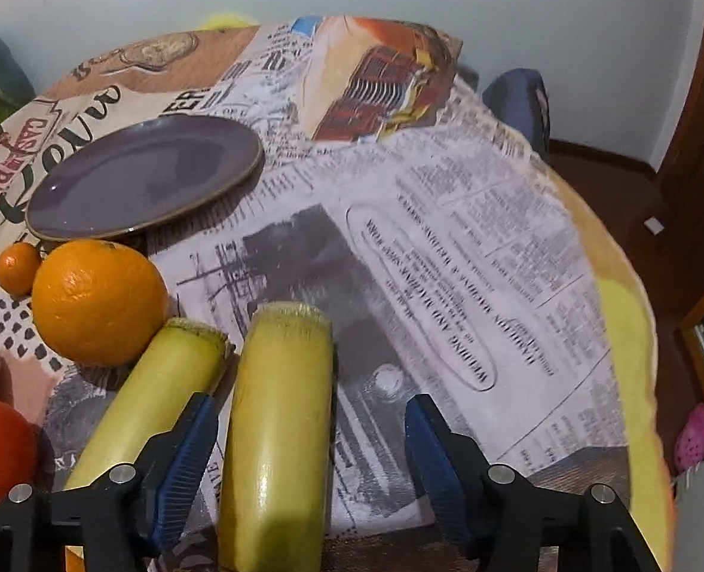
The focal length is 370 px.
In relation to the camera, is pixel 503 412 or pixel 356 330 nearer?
pixel 503 412

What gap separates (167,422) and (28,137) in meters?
0.500

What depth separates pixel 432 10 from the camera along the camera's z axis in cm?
102.4

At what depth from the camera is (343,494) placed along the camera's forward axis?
0.124m

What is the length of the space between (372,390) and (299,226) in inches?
4.30

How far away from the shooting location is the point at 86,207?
0.224 metres

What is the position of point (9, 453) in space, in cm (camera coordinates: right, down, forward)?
(-13.3, 6.5, 8.6)

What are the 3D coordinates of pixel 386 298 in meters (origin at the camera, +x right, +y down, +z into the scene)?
(0.017, 0.006, 0.184)

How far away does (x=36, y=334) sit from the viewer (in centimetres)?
15.2

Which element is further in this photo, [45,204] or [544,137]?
[544,137]

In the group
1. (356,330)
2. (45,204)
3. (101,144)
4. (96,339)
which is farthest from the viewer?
(101,144)

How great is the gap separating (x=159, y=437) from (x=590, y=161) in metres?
2.027

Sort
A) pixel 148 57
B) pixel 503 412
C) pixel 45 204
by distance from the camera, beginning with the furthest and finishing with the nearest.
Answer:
pixel 148 57 → pixel 45 204 → pixel 503 412

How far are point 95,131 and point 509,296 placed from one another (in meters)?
0.451

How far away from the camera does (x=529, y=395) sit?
149 mm

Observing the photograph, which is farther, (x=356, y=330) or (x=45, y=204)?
(x=45, y=204)

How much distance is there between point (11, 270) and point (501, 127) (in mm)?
451

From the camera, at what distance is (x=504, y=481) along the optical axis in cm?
6.9

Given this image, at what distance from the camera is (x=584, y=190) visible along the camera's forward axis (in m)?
1.334

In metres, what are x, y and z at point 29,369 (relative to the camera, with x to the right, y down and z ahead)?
(-0.170, 0.042, 0.137)

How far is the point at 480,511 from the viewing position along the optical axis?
6.3cm

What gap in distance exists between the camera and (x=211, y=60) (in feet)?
1.445

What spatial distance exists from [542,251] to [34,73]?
179.8cm
